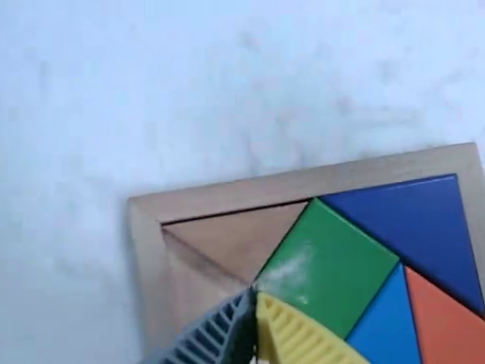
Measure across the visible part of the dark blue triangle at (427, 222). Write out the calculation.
True size ≈ 2.9 cm
Endpoints: (400, 258), (458, 182)
Size in the image = √((458 - 400)² + (258 - 182)²) = 96 px
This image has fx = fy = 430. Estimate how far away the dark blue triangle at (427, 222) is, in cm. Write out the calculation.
Distance from the camera = focal length × true size / size in the image = 430 × 2.9 / 96 = 13.0 cm
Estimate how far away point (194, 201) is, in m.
0.131
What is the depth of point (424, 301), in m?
0.129
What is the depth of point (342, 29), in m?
0.140
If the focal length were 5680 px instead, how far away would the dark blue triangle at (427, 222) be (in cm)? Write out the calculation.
Distance from the camera = focal length × true size / size in the image = 5680 × 2.9 / 96 = 171.6 cm
